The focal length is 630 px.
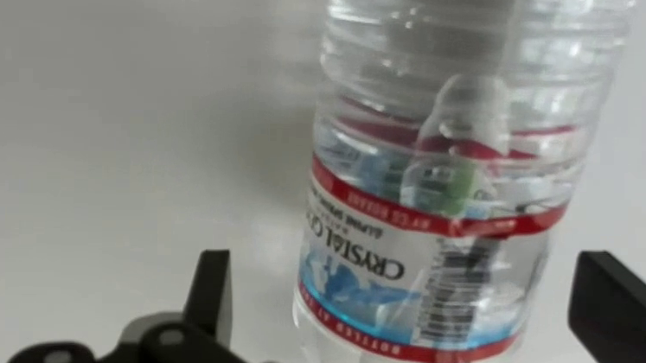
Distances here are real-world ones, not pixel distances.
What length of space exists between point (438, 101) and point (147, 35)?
100mm

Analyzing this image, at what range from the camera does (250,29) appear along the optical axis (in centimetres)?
18.8

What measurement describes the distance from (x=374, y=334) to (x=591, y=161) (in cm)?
9.2

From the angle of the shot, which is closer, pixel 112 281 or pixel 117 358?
pixel 117 358

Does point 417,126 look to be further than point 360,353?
No

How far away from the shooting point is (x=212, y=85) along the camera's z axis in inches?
7.69

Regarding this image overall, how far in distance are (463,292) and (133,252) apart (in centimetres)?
12.7

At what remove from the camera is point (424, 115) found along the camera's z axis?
0.439 feet

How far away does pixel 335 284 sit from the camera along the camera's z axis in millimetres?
158

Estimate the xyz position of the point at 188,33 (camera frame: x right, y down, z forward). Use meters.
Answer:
(-0.040, -0.044, 0.189)

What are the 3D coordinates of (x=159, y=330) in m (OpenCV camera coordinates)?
(-0.030, 0.027, 0.114)

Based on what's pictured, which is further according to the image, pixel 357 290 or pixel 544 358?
pixel 544 358

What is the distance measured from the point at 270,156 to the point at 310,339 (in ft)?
0.20

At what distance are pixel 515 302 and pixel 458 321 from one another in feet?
0.05

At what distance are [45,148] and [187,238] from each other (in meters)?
0.06

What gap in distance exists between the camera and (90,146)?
0.677 feet

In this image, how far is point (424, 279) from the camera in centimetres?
14.3

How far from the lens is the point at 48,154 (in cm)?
20.8

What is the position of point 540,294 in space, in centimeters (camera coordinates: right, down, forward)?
(7.3, 3.8, 21.7)

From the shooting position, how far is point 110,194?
21.3 cm

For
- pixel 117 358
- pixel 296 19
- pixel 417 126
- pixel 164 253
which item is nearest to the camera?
pixel 117 358

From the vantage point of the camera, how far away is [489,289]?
14.4cm

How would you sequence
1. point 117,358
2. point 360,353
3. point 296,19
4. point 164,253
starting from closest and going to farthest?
point 117,358 < point 360,353 < point 296,19 < point 164,253
